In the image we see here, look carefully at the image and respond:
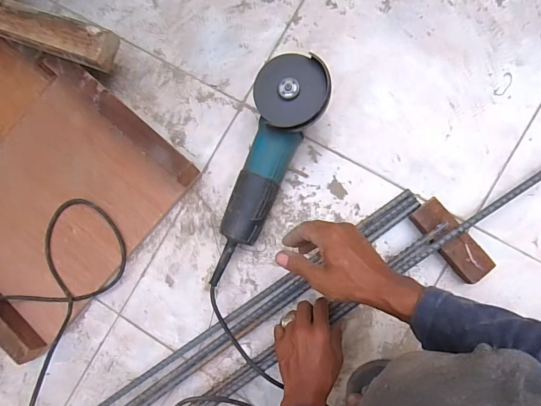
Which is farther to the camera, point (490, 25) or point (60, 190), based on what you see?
point (60, 190)

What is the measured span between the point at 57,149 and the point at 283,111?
0.404 metres

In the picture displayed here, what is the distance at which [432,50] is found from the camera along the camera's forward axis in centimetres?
59.5

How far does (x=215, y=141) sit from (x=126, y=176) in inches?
6.16

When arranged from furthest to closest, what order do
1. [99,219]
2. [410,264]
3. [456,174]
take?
[99,219] > [456,174] > [410,264]

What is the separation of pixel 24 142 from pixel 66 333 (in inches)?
13.16

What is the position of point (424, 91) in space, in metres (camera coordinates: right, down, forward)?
(0.236, -0.167, 0.585)

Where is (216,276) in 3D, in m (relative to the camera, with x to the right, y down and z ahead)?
(-0.080, 0.112, 0.558)

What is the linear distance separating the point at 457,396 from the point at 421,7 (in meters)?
0.609

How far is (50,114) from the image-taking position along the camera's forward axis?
0.671 m

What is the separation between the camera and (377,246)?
1.838 feet

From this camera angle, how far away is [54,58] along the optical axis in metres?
0.635

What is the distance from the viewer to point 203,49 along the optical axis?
2.181 ft

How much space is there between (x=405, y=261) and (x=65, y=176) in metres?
0.569

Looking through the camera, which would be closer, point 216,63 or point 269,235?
point 269,235

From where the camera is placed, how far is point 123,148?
2.060ft

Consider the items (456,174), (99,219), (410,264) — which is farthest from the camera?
(99,219)

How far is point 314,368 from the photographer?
43.3 cm

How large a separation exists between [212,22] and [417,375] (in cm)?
64.3

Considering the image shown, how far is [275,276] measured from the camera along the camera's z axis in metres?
0.578

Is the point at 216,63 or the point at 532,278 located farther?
the point at 216,63

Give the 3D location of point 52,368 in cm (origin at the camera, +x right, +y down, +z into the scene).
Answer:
(-36.3, 27.7, 61.4)

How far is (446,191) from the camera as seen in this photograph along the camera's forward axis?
1.828 feet
